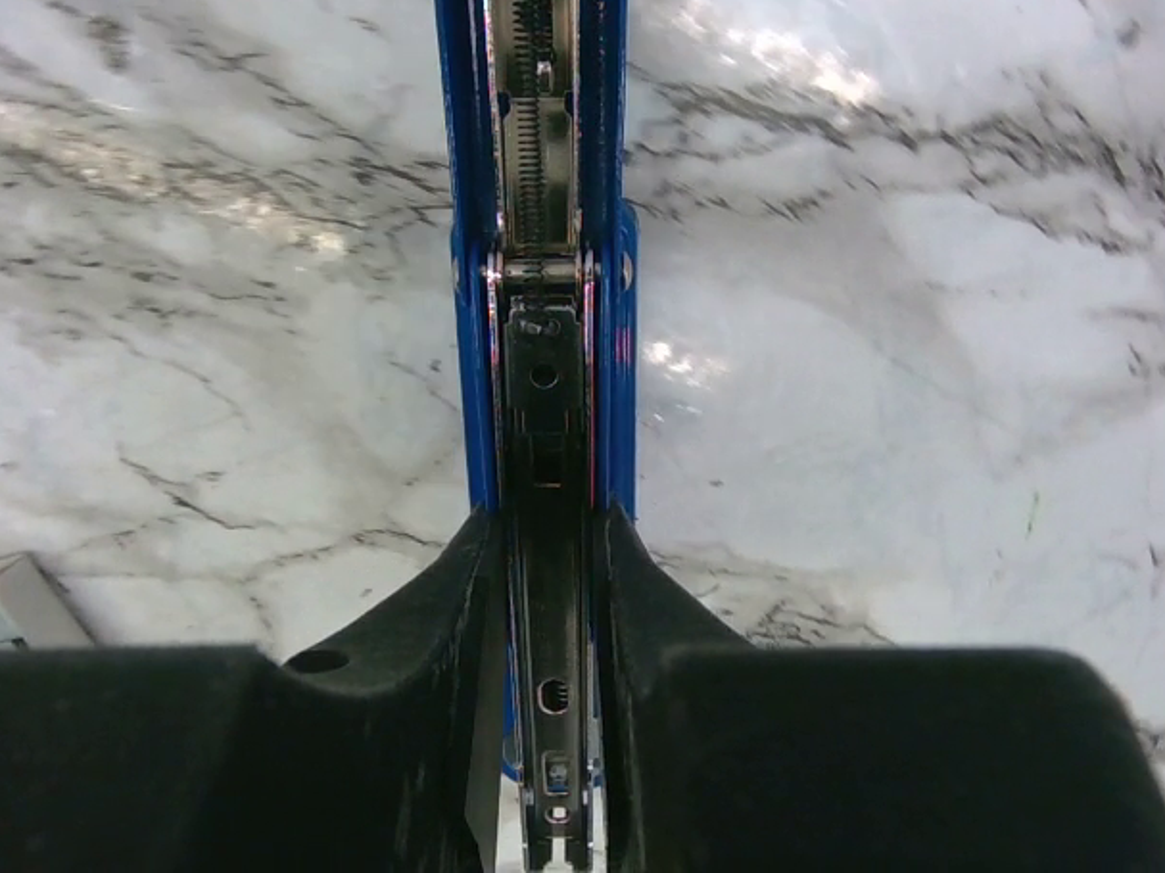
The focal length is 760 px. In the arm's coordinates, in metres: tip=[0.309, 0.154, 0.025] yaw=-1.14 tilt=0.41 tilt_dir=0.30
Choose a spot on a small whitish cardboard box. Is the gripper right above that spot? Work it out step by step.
Small whitish cardboard box: at (14, 609)
Going straight down, the gripper lands at: (554, 516)
Error right in the image: about -0.113 m
Error up in the image: about -0.018 m
Image right, in the arm's axes = (cos(yaw), sin(yaw)) = (cos(-1.14), sin(-1.14)) = (0.418, -0.909)
Image up, in the arm's axes = (-sin(yaw), cos(yaw)) = (0.909, 0.418)
Move = error right * image right + error up * image up = -0.113 * (0.418, -0.909) + (-0.018) * (0.909, 0.418) = (-0.064, 0.095) m
Goal = tip + move = (0.309, 0.154) + (-0.064, 0.095) = (0.245, 0.249) m
Length of the move = sqrt((-0.064)^2 + 0.095^2) = 0.115 m
Lined up (within 0.02 m)? 0.115 >= 0.02, so no
